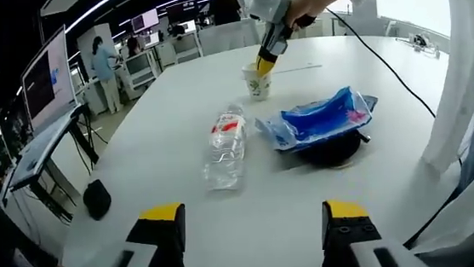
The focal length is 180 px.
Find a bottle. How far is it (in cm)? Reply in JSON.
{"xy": [224, 167], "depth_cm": 24.6}
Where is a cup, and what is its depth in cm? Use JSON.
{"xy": [258, 84], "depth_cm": 41.5}
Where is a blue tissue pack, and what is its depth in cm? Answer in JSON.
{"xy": [312, 123], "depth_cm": 26.1}
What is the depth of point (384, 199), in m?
0.175
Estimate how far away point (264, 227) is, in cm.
18.8
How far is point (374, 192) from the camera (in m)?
0.189
